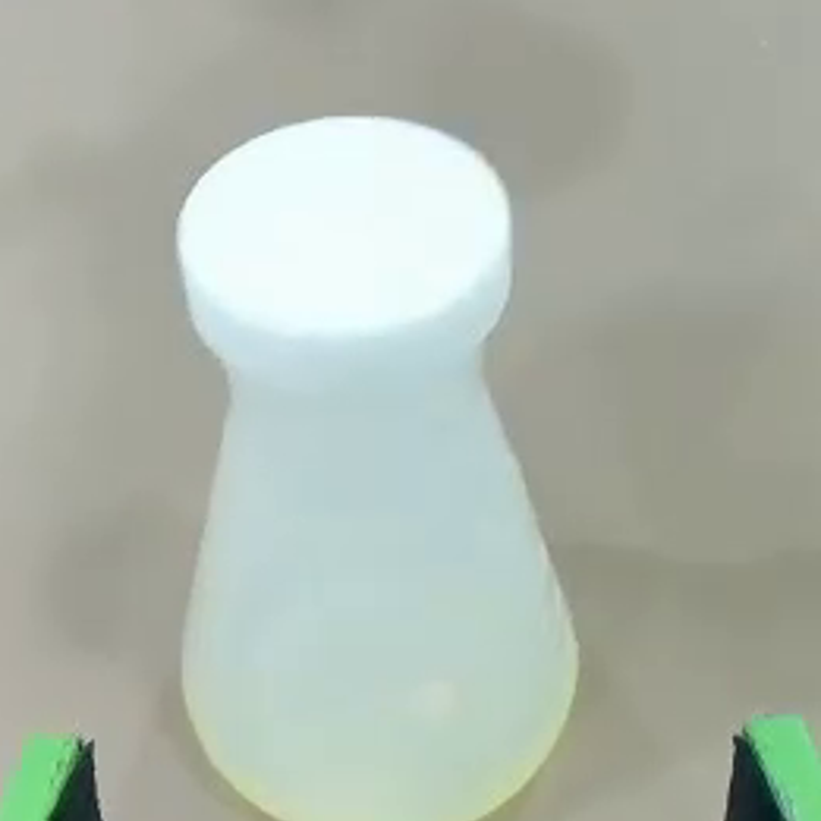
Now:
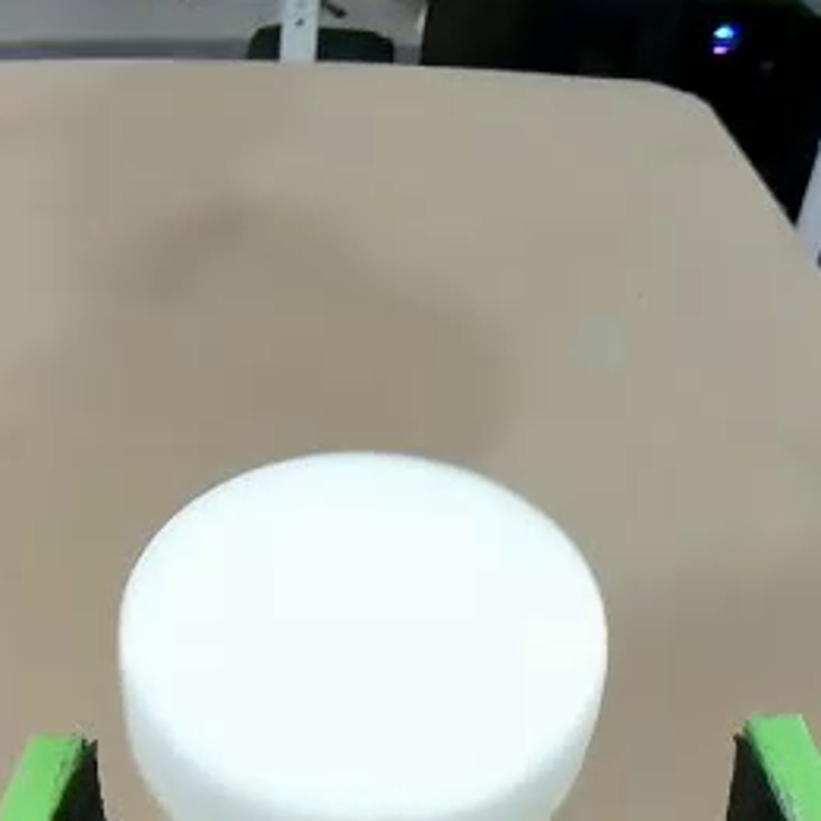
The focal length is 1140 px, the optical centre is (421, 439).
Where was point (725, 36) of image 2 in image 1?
out of view
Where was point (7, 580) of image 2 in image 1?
[166, 263]
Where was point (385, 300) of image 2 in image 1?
[526, 32]
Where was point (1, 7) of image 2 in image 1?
out of view
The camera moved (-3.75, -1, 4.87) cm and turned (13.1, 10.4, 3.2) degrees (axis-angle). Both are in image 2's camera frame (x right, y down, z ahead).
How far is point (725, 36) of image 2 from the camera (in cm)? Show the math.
Same point in image 1: out of view, so can't triangulate
Depth by eye ≈ 239.4 cm
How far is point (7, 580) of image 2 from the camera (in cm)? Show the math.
Same point in image 1: (166, 263)
Lens distortion: too large to triangulate
Depth by eye ≈ 33.9 cm
